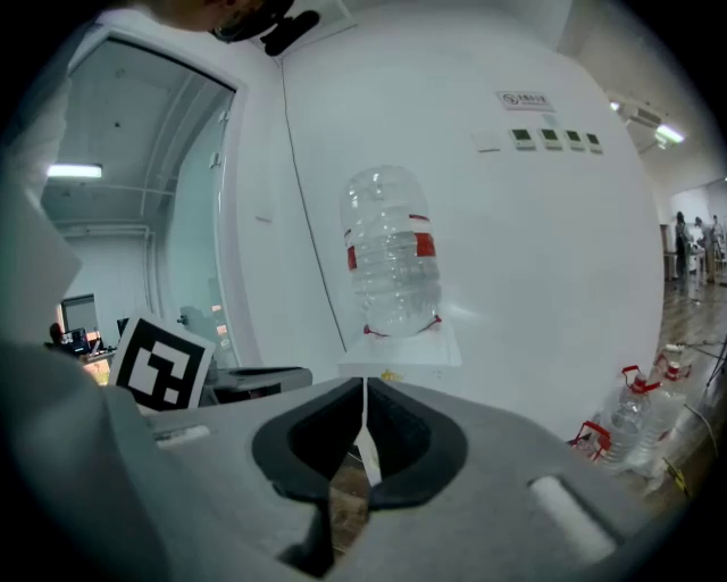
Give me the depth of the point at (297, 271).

79.7 cm

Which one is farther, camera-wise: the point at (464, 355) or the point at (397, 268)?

The point at (464, 355)

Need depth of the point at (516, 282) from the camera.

47.2 cm

